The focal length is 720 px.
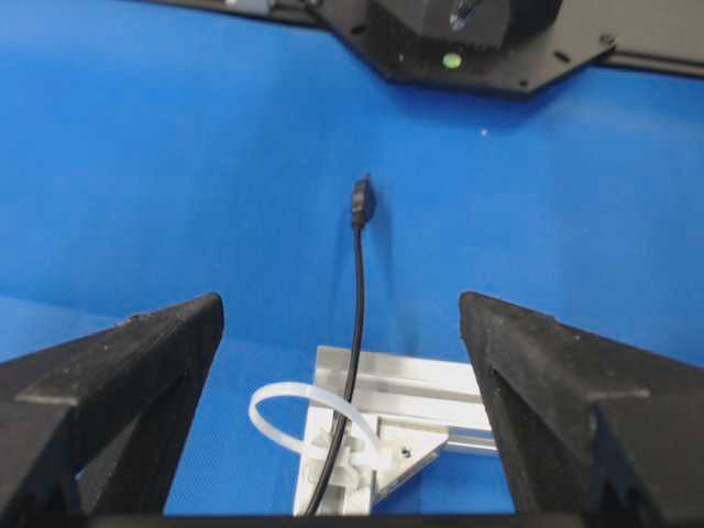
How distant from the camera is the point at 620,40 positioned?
41.7 centimetres

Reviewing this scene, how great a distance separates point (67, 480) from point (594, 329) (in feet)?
0.91

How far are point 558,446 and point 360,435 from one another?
14.9 cm

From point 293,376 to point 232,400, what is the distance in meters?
0.03

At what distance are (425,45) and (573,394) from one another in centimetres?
32.5

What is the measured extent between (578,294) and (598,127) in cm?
10.9

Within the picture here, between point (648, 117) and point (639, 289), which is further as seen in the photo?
point (648, 117)

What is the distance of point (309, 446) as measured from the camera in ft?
0.85

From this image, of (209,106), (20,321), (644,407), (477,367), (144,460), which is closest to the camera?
(644,407)

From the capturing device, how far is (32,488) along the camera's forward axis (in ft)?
0.25

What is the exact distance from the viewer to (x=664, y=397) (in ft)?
0.30

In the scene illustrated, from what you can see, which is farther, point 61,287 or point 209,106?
point 209,106

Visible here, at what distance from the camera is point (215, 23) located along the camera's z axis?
0.41 m

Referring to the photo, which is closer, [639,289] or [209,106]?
[639,289]

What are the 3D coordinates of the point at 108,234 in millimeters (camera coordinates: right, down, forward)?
(-113, -19, 338)

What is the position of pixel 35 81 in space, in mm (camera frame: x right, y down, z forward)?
(-168, -104, 386)

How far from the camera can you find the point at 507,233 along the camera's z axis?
345 millimetres

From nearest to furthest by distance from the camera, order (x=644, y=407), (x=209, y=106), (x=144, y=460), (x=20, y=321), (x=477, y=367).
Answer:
(x=644, y=407)
(x=144, y=460)
(x=477, y=367)
(x=20, y=321)
(x=209, y=106)

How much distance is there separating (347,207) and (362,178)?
0.71 inches

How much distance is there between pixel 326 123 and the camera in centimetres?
37.8

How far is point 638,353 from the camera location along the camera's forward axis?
4.27 inches

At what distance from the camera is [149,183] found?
0.35m

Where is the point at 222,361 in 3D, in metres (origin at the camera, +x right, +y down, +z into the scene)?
(-0.054, 0.037, 0.307)
